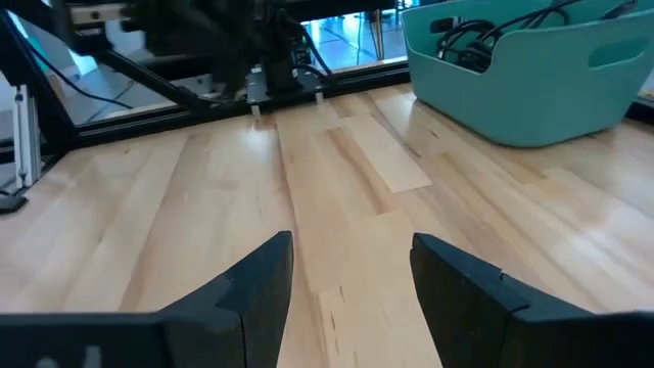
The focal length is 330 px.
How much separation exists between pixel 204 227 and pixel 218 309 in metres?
0.261

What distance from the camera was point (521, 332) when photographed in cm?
5.6

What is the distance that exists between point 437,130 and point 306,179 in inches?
6.90

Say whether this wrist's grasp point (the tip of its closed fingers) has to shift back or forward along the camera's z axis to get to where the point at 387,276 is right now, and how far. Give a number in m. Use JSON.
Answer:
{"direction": "forward", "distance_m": 0.120}

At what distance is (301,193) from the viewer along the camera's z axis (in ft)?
1.074

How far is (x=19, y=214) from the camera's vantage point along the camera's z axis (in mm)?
369

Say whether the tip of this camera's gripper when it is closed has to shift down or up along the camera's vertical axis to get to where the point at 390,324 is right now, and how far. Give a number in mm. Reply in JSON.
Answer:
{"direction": "down", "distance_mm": 64}

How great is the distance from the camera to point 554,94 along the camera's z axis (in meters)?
0.296

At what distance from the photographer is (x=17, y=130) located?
1.461 ft

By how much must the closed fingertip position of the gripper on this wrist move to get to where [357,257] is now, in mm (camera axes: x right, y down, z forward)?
(13, 34, 139)

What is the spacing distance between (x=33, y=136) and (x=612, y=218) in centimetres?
65.7

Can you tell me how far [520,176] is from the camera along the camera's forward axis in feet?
0.994

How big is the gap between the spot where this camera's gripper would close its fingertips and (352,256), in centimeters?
14.5

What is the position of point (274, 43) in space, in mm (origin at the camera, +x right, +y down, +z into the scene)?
(-78, -219, 508)

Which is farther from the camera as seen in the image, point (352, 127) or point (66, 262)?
point (352, 127)

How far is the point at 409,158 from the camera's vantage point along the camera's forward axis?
356 millimetres

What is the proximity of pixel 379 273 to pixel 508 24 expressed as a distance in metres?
0.344

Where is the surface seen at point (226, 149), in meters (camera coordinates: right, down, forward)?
(-0.129, -0.048, 0.435)

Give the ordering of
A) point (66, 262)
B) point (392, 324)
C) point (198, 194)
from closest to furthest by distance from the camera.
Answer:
1. point (392, 324)
2. point (66, 262)
3. point (198, 194)

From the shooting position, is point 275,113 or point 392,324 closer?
point 392,324

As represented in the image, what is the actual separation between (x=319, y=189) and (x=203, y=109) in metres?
0.295

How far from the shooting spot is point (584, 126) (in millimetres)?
328

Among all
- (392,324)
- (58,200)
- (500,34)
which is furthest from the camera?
(500,34)

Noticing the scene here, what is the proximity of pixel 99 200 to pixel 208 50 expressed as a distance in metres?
0.227

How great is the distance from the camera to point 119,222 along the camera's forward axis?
1.079 ft

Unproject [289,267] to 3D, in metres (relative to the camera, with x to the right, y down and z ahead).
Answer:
(-0.010, 0.024, 0.098)

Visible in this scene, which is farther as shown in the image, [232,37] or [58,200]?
[58,200]
